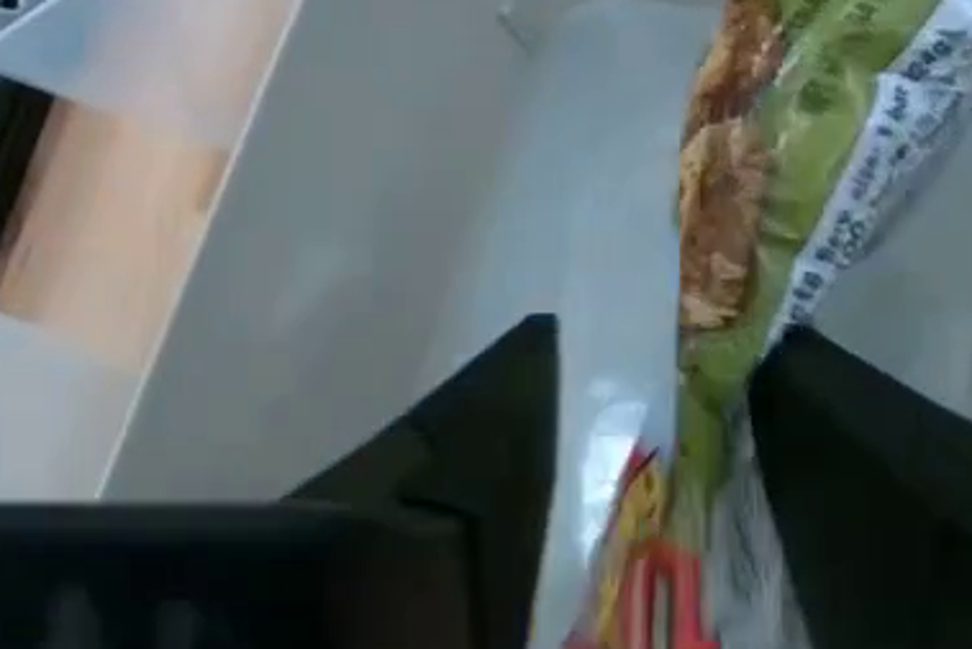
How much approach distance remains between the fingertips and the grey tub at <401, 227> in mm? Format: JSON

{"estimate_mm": 82}

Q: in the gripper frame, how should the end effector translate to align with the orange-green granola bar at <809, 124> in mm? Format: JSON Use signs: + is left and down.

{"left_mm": -14, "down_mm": -34}

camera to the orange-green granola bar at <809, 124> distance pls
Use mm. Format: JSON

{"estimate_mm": 87}

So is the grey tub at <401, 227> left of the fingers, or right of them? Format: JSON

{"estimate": "left"}

